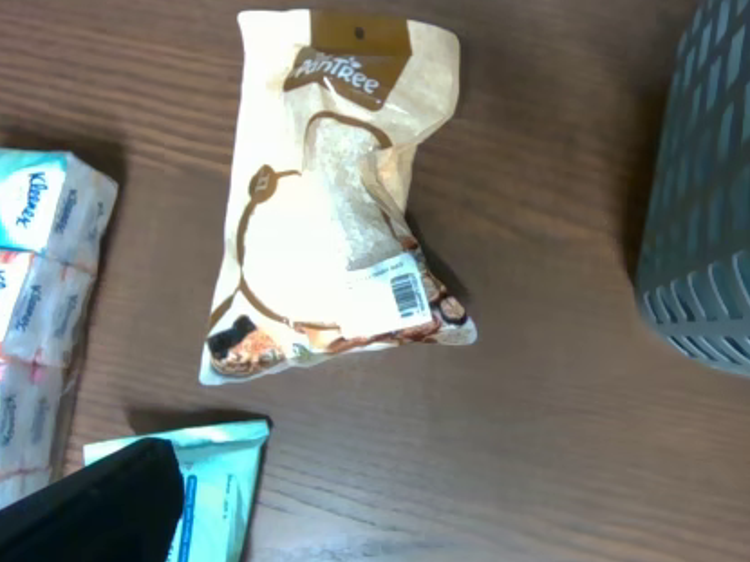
Lateral avoidance of the teal wipes packet at pixel 219,449: which direction should the gripper move?
Right.

Is the gripper on the left-hand side of the cream-and-brown snack packet at pixel 331,291? Write 1 for yes and 0 for no.
0

What vertical direction in the picture is the cream-and-brown snack packet at pixel 331,291 from the teal wipes packet at pixel 219,449, up or down?
Up.

